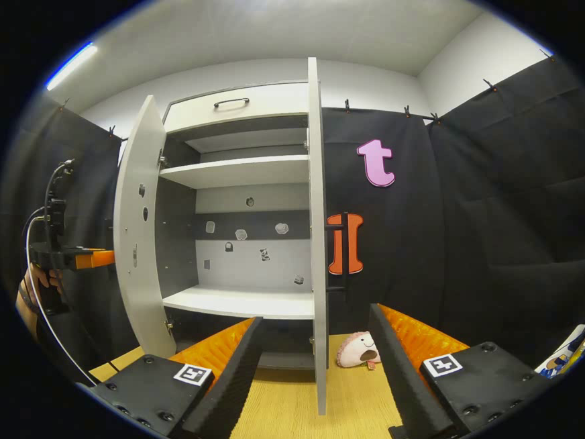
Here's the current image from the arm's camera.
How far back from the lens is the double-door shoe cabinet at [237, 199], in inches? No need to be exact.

The estimated depth of the double-door shoe cabinet at [237, 199] from the camera is 27in.

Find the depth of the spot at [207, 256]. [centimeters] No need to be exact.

From the viewpoint of this photo, the spot at [207, 256] is 68cm away.

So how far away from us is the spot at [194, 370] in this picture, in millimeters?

In camera coordinates, the spot at [194, 370] has a depth of 65mm.

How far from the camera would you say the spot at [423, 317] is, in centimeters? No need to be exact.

The distance between the lens and the spot at [423, 317] is 73cm.

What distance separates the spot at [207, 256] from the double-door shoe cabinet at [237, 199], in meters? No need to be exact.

In the real scene, the spot at [207, 256] and the double-door shoe cabinet at [237, 199] are separated by 0.24m, point to point.

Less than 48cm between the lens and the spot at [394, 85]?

No.

